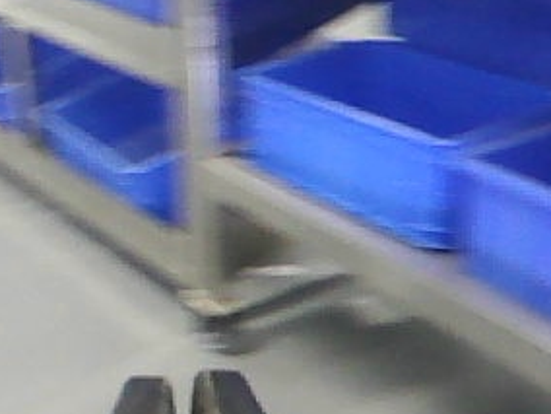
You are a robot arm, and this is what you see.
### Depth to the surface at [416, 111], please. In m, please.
1.68 metres

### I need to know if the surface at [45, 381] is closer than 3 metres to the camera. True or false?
True

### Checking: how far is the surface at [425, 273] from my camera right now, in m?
1.30 metres

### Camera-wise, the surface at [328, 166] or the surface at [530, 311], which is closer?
The surface at [530, 311]

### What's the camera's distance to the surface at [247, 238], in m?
1.79 metres

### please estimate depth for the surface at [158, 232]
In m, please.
1.85 metres

